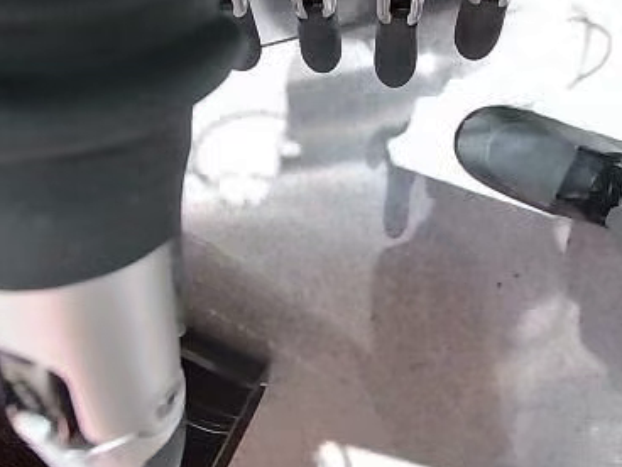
Prompt: What is the distance between the surface at <617, 305> and the surface at <585, 68>, measured point to point, in inches? Digits only.
Response: 9.1

Prompt: What is the distance between the camera and the surface at <318, 146>, in inches? Digits only.
Response: 21.3

Prompt: What distance separates the surface at <617, 305> from the camera, in inches? Digits only.
Response: 20.5

Prompt: For this image, determine the depth of the surface at <585, 68>. Give it in inches. Digits only.
Response: 19.2

Prompt: what depth is the surface at <301, 36> at
Give it in inches. Digits only.
Response: 6.8

